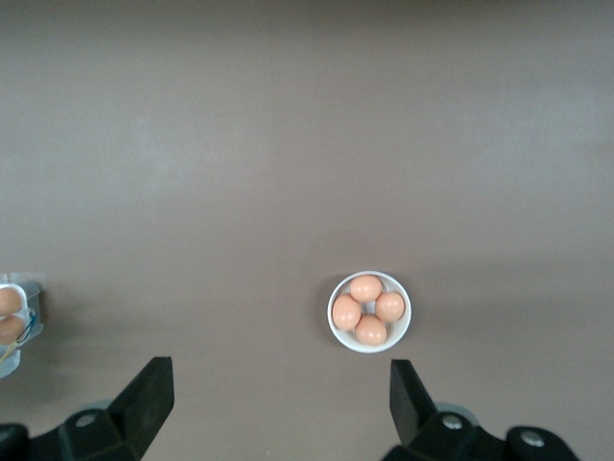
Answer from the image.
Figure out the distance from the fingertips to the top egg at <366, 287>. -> 370 millimeters
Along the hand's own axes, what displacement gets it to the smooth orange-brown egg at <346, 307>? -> right: 68 millimeters, down: 90 millimeters, forward: 357 millimeters
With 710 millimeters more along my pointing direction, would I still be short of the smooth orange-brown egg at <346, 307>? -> no
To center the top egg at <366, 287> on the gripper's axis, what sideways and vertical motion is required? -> right: 94 millimeters, down: 60 millimeters
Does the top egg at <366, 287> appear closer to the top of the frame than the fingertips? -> yes
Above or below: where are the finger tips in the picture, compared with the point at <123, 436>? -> above
